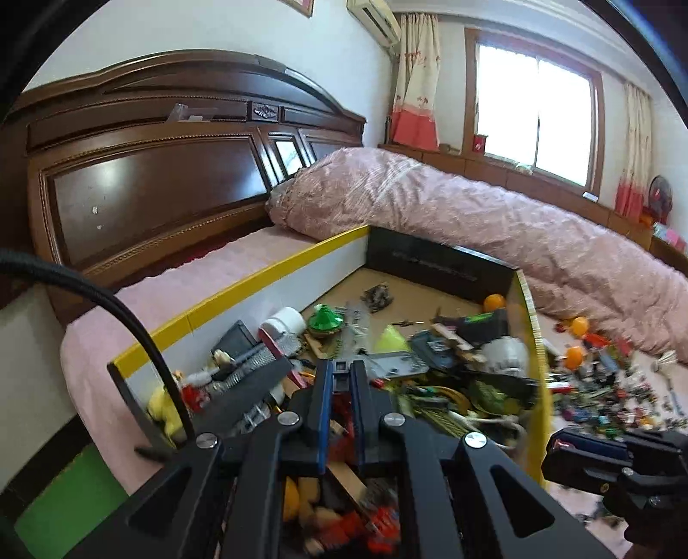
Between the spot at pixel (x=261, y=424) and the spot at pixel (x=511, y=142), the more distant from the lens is the spot at pixel (x=511, y=142).
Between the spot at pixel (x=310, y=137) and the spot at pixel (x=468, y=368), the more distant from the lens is the spot at pixel (x=310, y=137).
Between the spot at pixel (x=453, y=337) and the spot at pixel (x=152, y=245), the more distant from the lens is the spot at pixel (x=152, y=245).
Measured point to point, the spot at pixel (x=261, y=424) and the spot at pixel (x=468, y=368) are 21 cm apart.
